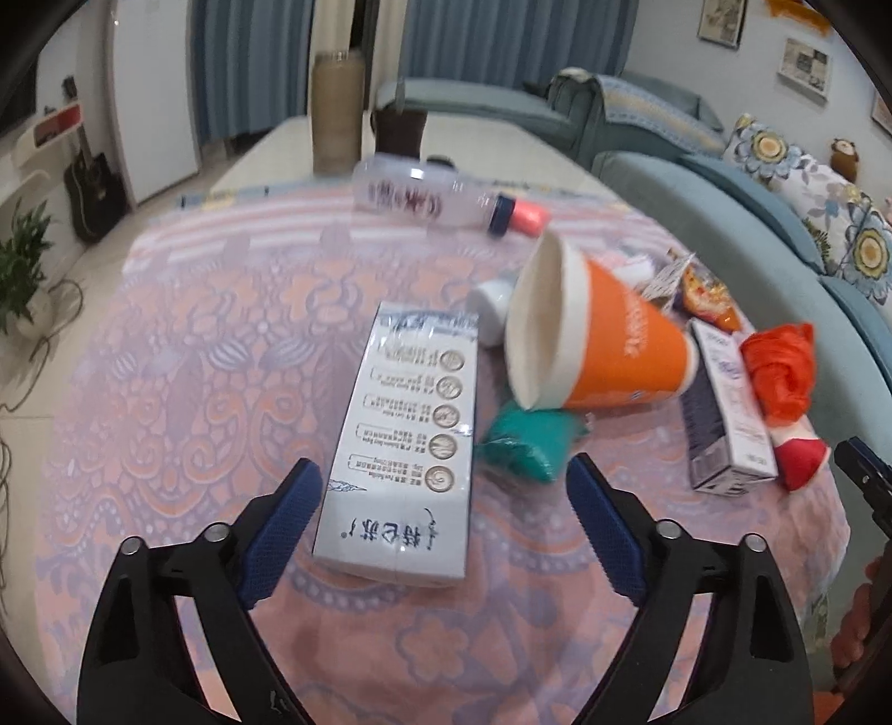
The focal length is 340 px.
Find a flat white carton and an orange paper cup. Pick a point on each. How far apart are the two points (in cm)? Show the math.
Flat white carton: pixel (410, 440), depth ≈ 13.5 cm
Orange paper cup: pixel (600, 346), depth ≈ 14.9 cm
Difference in the image plane ≈ 9.4 cm
Depth difference = 14.9 − 13.5 = 1.4 cm
Total distance = √(difference in the image plane² + depth difference²) = √(9.4² + 1.4²) = 9.5 cm
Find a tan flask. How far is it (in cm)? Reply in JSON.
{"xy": [335, 112], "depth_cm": 32.5}
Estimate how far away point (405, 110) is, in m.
0.38
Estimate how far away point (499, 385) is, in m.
0.20
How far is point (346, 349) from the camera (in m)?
0.20
